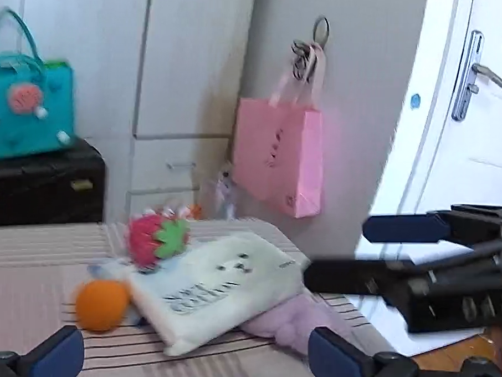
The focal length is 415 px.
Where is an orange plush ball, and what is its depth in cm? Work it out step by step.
Pixel: (102, 306)
Edge pixels: (74, 306), (128, 306)
Span in the image = 128 - 74 = 54 px
Actual span ≈ 4.2 cm
Depth = focal length × actual span / span in the image = 415 × 4.2 / 54 = 32.3 cm
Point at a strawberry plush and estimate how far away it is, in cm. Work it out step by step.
Pixel: (154, 238)
Edge pixels: (126, 239), (188, 239)
Span in the image = 188 - 126 = 62 px
Actual span ≈ 5.8 cm
Depth = focal length × actual span / span in the image = 415 × 5.8 / 62 = 38.8 cm
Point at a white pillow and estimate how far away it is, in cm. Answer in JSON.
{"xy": [218, 291], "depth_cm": 31.5}
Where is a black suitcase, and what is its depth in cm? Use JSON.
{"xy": [35, 188], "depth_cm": 91.3}
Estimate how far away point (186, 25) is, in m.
1.096
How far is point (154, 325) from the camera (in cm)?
30.1
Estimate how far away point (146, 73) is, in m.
1.125
